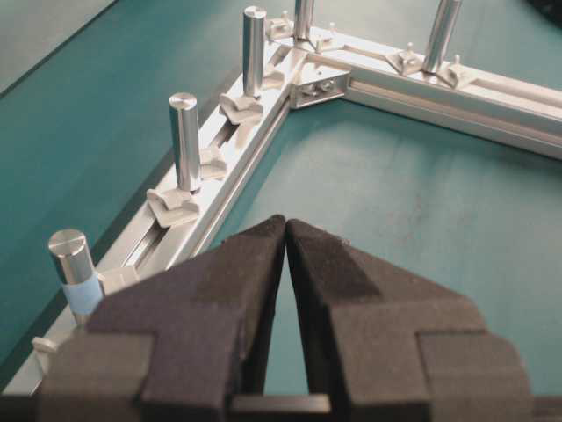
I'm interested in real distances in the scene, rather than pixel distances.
| Euclidean distance point [308, 87] to point [18, 141] | 176 millimetres |
| Euclidean distance point [304, 166] to point [402, 24] | 187 millimetres |
| point [308, 87] observed depth | 350 millimetres |
| camera proximity point [402, 24] vs point [18, 141] | Point [18, 141] |
| 3D distance between point [17, 75] and point [554, 160] | 346 millimetres |
